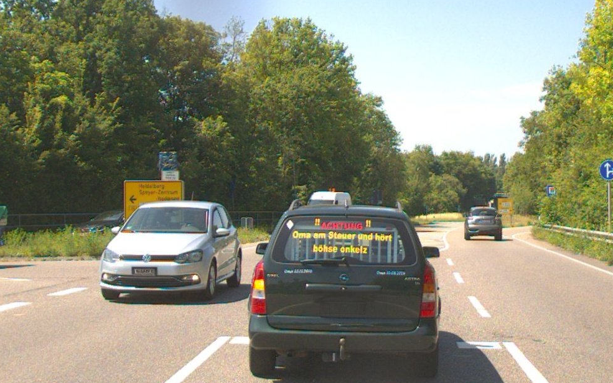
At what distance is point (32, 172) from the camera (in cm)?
4683

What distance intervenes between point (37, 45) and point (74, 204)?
8.41 meters

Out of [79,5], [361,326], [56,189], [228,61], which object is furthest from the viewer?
[228,61]

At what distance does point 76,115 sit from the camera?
5006 centimetres

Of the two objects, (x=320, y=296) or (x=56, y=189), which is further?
(x=56, y=189)

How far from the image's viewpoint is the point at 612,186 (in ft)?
122

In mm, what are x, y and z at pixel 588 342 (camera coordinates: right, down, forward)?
(3138, 1610, 10977)

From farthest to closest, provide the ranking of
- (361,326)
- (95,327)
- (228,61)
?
(228,61), (95,327), (361,326)

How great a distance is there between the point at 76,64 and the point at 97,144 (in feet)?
14.8

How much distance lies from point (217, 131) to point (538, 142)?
71.4ft

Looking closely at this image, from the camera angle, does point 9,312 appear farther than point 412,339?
Yes

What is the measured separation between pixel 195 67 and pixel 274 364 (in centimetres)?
5807

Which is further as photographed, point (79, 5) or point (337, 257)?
point (79, 5)

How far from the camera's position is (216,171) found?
208 feet

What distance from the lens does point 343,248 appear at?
348 inches

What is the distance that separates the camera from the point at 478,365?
30.1 ft

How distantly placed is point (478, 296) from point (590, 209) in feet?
83.7

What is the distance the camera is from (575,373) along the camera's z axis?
8.89 meters

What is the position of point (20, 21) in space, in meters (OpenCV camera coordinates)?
(-15.24, -8.68, 55.19)

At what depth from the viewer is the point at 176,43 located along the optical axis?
2541 inches

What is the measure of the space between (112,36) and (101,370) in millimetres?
47749

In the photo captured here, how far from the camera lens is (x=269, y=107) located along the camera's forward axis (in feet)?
242

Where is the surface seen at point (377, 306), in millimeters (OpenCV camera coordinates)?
(564, 876, 7987)
